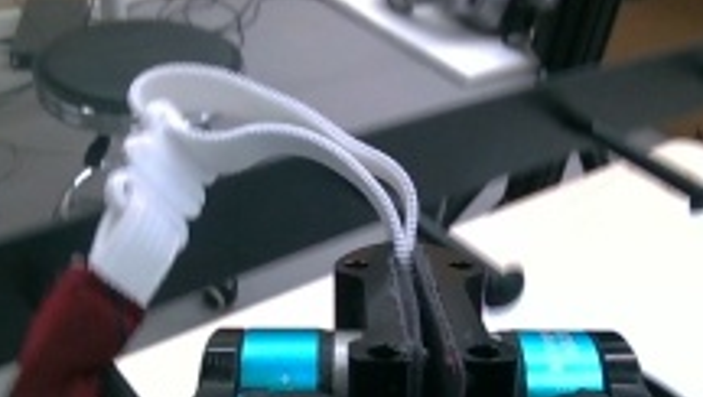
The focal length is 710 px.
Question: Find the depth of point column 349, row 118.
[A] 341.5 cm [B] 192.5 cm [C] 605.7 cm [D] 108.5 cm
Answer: B

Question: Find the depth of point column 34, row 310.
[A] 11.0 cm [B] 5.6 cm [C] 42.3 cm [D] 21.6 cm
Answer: A

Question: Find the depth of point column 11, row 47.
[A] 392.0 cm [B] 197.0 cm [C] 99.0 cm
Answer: B

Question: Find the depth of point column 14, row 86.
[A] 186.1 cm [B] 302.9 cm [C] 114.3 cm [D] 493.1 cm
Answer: A

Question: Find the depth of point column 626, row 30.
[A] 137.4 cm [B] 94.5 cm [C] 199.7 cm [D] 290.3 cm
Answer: C

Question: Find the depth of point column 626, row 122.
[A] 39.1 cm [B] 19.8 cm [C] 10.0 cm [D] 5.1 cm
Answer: B

